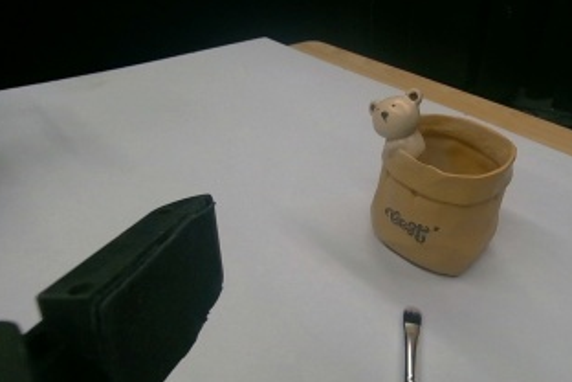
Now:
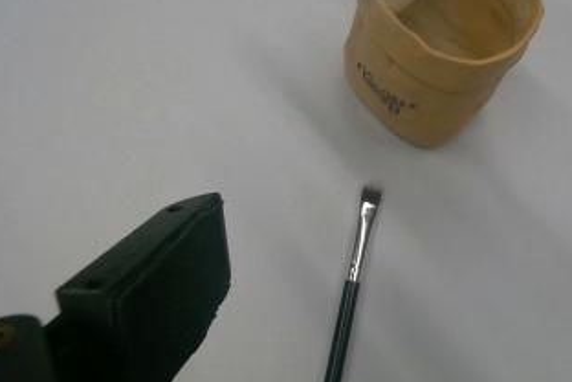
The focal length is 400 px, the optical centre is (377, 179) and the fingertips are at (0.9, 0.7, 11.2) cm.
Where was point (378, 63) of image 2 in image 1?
[404, 200]
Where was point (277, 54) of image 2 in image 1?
[314, 223]
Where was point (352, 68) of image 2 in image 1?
[380, 217]
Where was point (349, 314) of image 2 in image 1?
out of view
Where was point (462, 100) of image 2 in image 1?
[475, 214]
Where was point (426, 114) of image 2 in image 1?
[447, 235]
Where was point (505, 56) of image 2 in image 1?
[498, 171]
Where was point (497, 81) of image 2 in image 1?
[498, 202]
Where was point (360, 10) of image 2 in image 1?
[385, 164]
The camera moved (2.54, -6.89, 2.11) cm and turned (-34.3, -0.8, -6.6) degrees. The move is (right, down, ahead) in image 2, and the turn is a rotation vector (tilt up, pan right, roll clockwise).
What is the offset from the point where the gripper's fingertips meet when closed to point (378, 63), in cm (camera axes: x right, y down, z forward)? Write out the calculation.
In image 1: (404, 200)
Lens distortion: small
Without the rotation = (404, 200) rotated by (34.3, 0.8, 6.6) degrees = (427, -59)
Parallax in y = -59 − 63 = -122 px
Pixels from centre = -59 − 179 = -238 px
Depth = (focal length × move down − pixels from centre × move ahead) ÷ parallax = (400 × (-6.89) − (-238) × 2.11) ÷ (-122) = (-2756 − (-502.18)) ÷ (-122) = -2253.82 ÷ (-122) = 18.5 cm
Right of the camera = (x − centre x) × depth ÷ focal length = (378 − 377) × 18.5 ÷ 400 = 0.0 cm
Down from the camera = (y − centre y) × depth ÷ focal length = (63 − 179) × 18.5 ÷ 400 = -5.4 cm
From the fingertips = (right, down, depth) − fingertips = (0.0, -5.4, 18.5) − (0.9, 0.7, 11.2) = (-0.9, -6.1, 7.3) cm
Between the fingers? no
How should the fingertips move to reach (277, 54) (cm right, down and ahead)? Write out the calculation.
In image 1: (314, 223)
Lens distortion: small
Without the rotation = (314, 223) rotated by (34.3, 0.8, 6.6) degrees = (322, -42)
Parallax in y = -42 − 54 = -96 px
Pixels from centre = -42 − 179 = -221 px
Depth = (focal length × move down − pixels from centre × move ahead) ÷ parallax = (400 × (-6.89) − (-221) × 2.11) ÷ (-96) = (-2756 − (-466.31)) ÷ (-96) = -2289.69 ÷ (-96) = 23.9 cm
Right of the camera = (x − centre x) × depth ÷ focal length = (277 − 377) × 23.9 ÷ 400 = -6.0 cm
Down from the camera = (y − centre y) × depth ÷ focal length = (54 − 179) × 23.9 ÷ 400 = -7.5 cm
From the fingertips = (right, down, depth) − fingertips = (-6.0, -7.5, 23.9) − (0.9, 0.7, 11.2) = (-6.9, -8.2, 12.7) cm
Between the fingers? no
